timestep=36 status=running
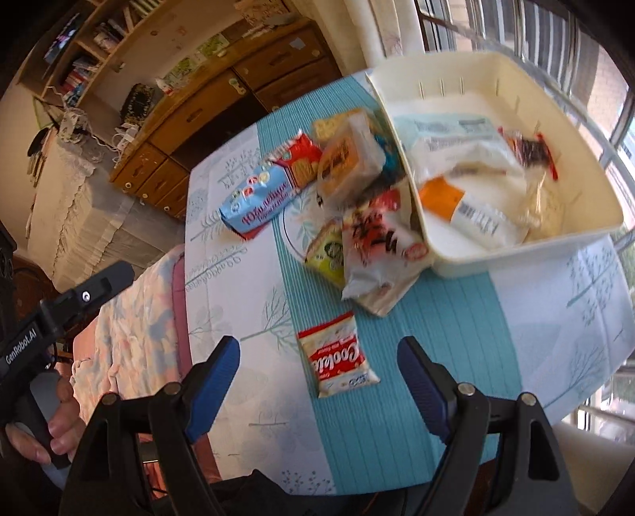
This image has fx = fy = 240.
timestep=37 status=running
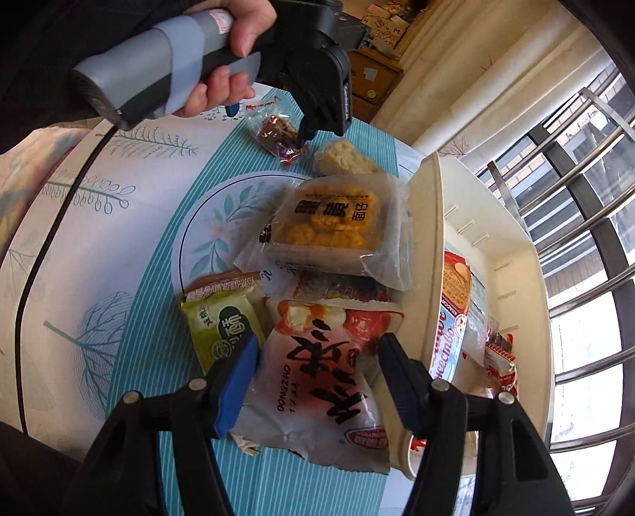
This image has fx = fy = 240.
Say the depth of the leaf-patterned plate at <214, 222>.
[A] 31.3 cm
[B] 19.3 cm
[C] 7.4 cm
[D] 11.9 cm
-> [B] 19.3 cm
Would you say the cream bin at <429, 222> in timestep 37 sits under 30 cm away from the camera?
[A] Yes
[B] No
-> [A] Yes
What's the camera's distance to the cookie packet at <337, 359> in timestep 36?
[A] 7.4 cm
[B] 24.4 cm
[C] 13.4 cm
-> [B] 24.4 cm
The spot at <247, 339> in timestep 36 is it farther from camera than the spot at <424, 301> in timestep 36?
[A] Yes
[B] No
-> [A] Yes
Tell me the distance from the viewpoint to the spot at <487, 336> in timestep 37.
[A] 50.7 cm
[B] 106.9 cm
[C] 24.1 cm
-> [C] 24.1 cm
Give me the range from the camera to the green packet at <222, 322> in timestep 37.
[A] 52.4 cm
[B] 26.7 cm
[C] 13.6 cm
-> [C] 13.6 cm
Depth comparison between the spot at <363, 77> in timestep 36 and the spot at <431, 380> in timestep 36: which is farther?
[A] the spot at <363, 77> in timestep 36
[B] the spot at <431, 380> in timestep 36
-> [A] the spot at <363, 77> in timestep 36
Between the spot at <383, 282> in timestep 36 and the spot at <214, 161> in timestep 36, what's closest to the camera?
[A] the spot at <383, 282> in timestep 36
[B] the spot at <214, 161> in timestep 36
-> [A] the spot at <383, 282> in timestep 36
